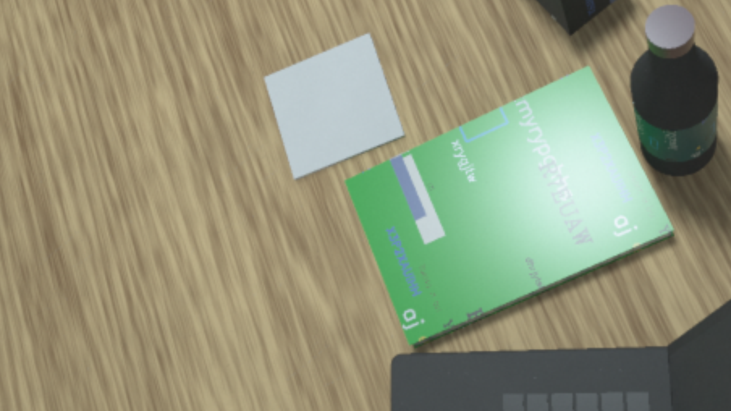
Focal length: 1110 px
The direct distance between the point at (141, 5) and the book seen at (507, 207) works out to 0.44 metres.
The point at (377, 78) lies at roughly 1.01 metres from the camera.
The book seen at (507, 207) is at a depth of 0.93 metres.
The vector from the point at (390, 97) to the point at (418, 397) has a length of 0.27 metres.
The depth of the bottle seen at (675, 94) is 0.76 metres.
Measured point to point, the bottle seen at (675, 94) and the point at (377, 78) are 0.32 metres apart.
The point at (169, 55) sits 1.08 metres from the camera.
